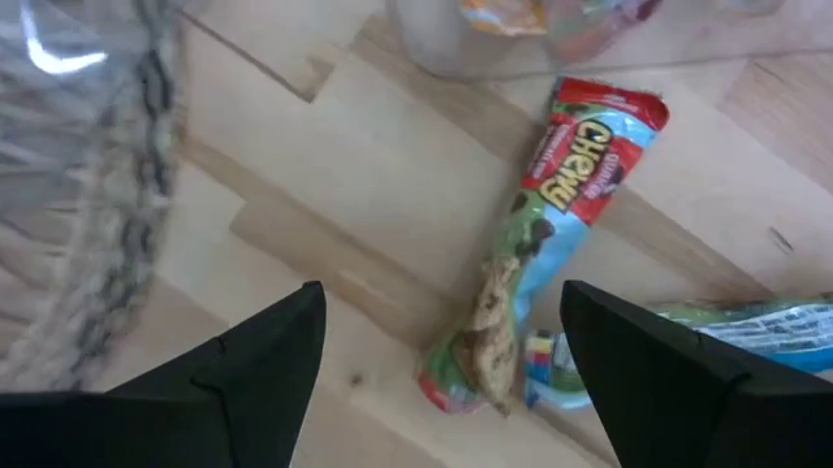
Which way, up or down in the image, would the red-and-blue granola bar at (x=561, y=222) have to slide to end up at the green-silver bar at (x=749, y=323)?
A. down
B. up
A

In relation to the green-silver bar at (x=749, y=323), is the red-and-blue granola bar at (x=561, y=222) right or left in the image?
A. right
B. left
B

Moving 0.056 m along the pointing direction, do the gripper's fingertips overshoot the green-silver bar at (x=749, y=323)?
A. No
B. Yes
B

